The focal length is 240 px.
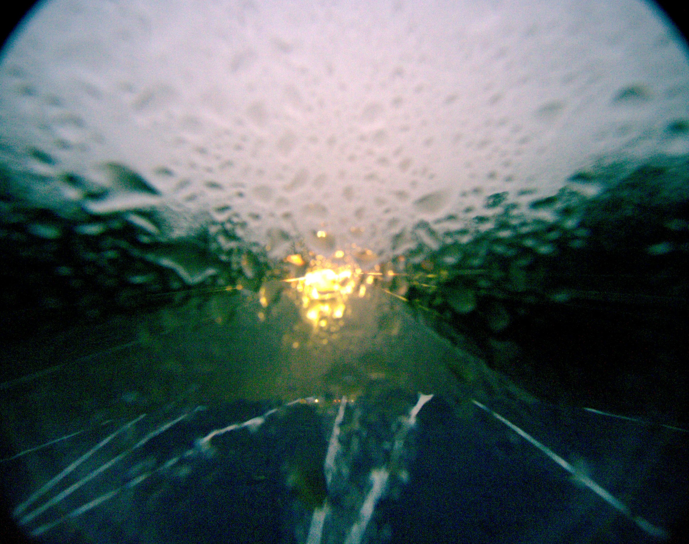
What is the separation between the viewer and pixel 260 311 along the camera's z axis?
10878 mm

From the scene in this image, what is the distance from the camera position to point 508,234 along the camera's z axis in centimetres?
5127

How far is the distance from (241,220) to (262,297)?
47.1m

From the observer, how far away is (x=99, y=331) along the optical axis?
8.05 m

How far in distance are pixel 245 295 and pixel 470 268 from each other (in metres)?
20.4

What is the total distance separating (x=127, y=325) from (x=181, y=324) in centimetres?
214

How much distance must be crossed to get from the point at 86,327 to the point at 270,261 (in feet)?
228

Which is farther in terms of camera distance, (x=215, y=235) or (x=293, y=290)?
(x=215, y=235)

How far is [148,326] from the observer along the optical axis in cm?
855

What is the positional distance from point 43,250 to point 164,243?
12.9 meters

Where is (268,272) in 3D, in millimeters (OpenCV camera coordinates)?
(-24210, -635, 75649)

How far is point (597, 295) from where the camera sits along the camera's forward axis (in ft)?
12.9

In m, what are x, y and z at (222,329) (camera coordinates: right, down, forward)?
(-3.88, 1.73, 7.60)

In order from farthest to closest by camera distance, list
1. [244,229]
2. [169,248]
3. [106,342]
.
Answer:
[244,229] > [169,248] > [106,342]

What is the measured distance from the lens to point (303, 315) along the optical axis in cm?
952

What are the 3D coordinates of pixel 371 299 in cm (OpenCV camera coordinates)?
(126, 124, 1198)

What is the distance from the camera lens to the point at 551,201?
2971 inches

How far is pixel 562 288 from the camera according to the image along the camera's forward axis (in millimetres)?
4645

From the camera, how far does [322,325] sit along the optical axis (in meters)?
7.33

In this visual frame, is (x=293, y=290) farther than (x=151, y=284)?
No

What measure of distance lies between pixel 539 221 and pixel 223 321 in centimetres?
6230

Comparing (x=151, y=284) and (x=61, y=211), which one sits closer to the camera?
(x=61, y=211)

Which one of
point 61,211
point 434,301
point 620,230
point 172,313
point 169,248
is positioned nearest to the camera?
point 434,301
